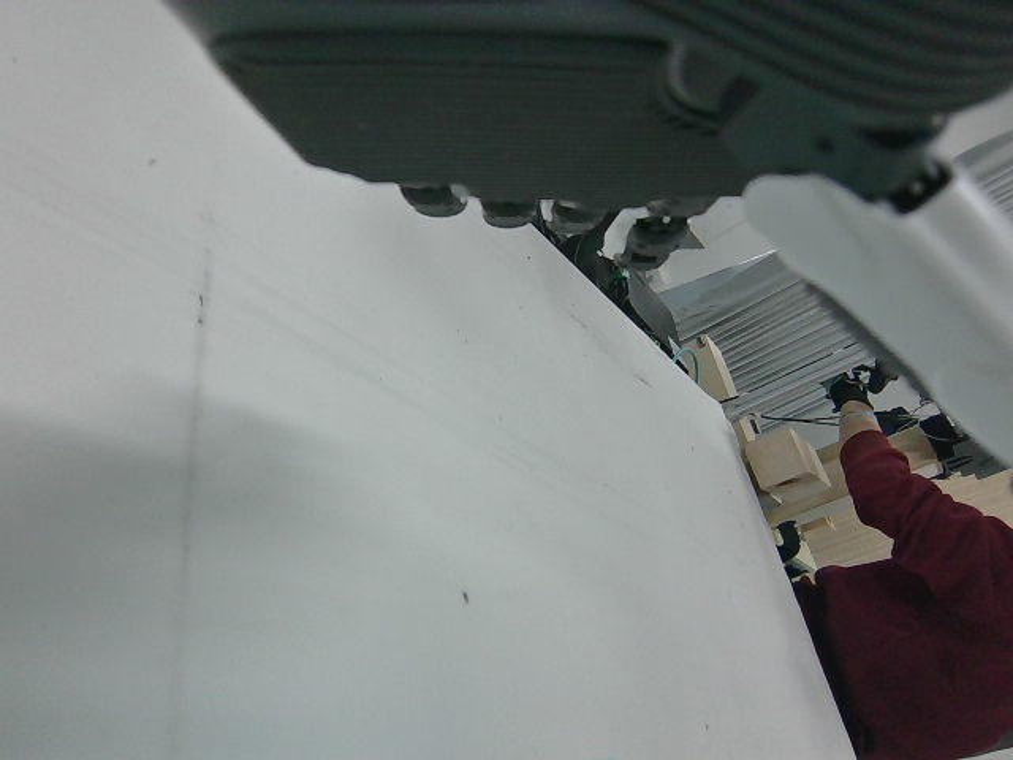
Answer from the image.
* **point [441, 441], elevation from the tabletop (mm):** 0
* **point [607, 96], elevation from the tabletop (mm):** 270
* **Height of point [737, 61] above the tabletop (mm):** 283
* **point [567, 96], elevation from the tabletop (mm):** 266
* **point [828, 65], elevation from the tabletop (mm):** 290
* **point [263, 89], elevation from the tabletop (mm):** 237
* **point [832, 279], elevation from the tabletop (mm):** 282
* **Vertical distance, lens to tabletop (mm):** 281
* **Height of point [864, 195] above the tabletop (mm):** 289
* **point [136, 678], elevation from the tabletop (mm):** 0
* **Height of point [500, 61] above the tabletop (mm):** 262
